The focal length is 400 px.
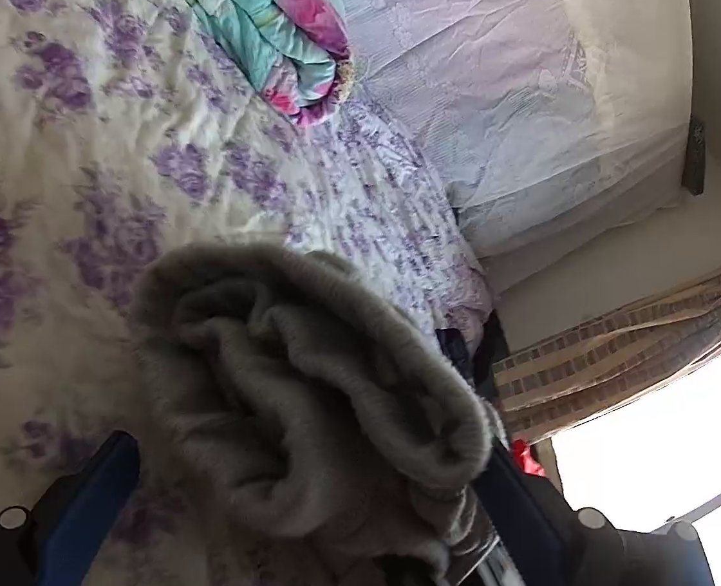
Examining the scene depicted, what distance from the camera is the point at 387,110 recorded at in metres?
0.812

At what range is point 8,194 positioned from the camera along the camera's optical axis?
0.090 metres

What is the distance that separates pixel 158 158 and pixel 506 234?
112.8 cm

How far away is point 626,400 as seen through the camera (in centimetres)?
101.0

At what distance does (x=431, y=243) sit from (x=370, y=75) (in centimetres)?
42.2

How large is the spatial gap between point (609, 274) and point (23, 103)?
60.73 inches

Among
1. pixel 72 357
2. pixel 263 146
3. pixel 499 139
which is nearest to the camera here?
pixel 72 357

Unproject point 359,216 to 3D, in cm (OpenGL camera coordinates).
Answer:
(0.0, 11.6, -60.0)

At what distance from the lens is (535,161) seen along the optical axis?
3.115ft

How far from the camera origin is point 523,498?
0.076m

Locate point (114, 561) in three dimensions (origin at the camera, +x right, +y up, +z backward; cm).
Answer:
(-6.9, -7.8, -7.9)

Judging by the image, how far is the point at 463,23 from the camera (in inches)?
26.70

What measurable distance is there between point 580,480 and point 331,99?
4.560 ft

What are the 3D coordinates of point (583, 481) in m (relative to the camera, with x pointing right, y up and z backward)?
(0.815, -0.628, -1.125)

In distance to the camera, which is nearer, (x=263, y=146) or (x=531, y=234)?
(x=263, y=146)

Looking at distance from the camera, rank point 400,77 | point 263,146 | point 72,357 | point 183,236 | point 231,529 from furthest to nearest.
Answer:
point 400,77
point 263,146
point 183,236
point 231,529
point 72,357

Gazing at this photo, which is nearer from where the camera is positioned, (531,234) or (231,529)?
(231,529)

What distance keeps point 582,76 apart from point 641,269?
752mm

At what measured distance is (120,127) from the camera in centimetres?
15.9

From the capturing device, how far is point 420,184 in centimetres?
89.5

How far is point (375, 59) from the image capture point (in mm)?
739

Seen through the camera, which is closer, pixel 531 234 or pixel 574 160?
pixel 574 160

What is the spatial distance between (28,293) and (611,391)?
1330 mm
